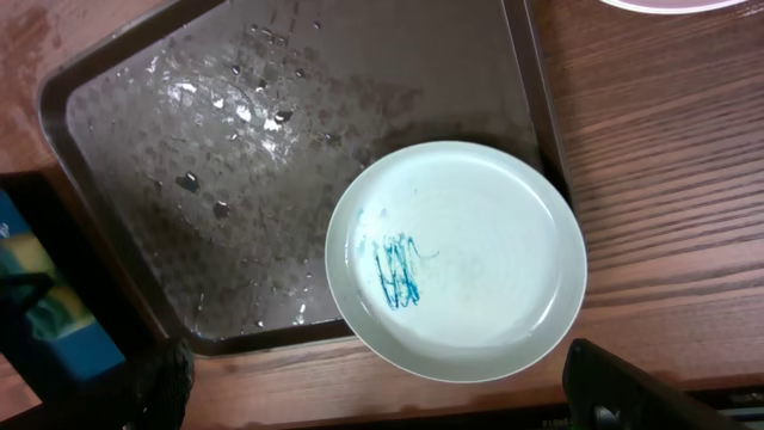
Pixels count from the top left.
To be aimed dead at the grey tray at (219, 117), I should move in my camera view up.
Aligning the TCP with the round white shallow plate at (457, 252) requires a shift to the right.
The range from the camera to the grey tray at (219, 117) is 12 inches.
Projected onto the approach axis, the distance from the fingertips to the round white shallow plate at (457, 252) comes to 7 inches.
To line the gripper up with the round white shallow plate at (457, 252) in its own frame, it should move 2 inches right and 3 inches down.
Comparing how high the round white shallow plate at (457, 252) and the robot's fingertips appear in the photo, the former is higher.
